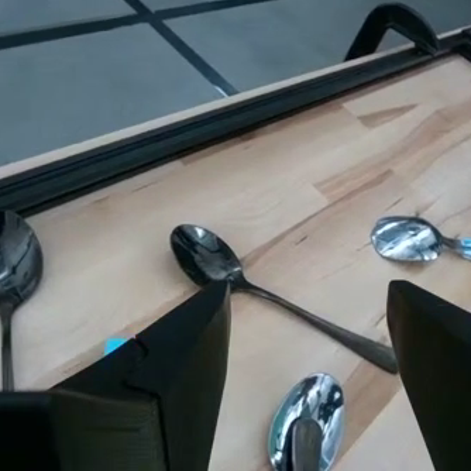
1. If a caption for this image read 'the silver spoon at (313, 401) is on the left, the dark shiny spoon at (208, 258) is on the right', would the caption contain an error?
1. no 2. yes
2
2. Would the silver spoon at (313, 401) be cut away before the middle if you cropped the photo bit by bit from its right side?
1. yes 2. no
1
